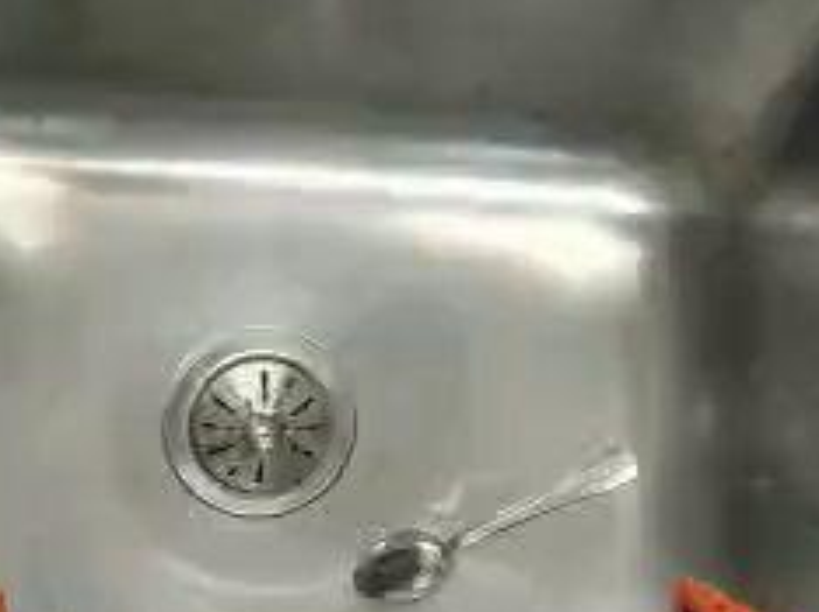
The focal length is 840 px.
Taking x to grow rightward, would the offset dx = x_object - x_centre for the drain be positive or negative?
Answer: negative
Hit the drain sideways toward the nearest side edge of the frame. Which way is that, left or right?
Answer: left
